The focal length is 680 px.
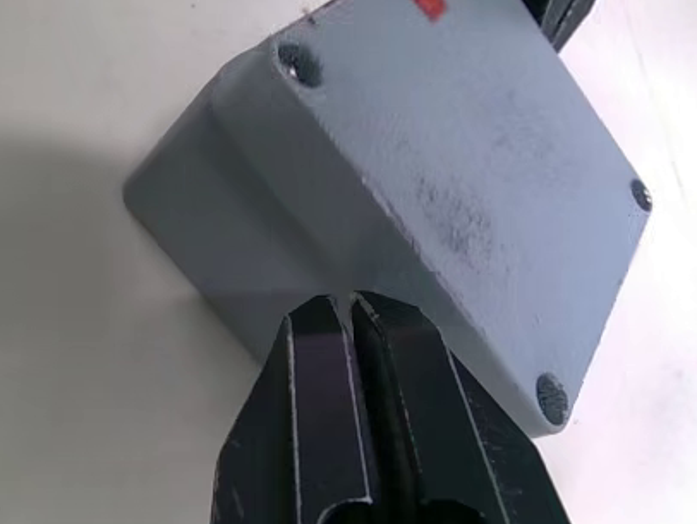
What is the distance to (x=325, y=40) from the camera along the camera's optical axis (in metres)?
0.10

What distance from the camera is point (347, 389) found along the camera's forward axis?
73mm

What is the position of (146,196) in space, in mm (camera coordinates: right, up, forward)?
(-36, 12, 115)

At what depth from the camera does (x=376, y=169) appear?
97 mm

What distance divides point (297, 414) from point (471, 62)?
8.5cm

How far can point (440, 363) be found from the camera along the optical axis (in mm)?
82

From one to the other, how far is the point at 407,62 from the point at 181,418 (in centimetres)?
7.2

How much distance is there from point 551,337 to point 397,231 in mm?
36

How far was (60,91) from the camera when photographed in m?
0.12

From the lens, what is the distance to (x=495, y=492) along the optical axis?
62 millimetres

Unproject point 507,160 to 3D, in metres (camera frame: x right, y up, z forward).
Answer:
(0.028, 0.018, 0.125)

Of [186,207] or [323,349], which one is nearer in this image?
[323,349]

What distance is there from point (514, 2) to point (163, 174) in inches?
3.45

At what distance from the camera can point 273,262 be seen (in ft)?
0.36

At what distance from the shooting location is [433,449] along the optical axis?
0.07 meters

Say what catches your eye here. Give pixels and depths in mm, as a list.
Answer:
- box (239, 222): 108 mm
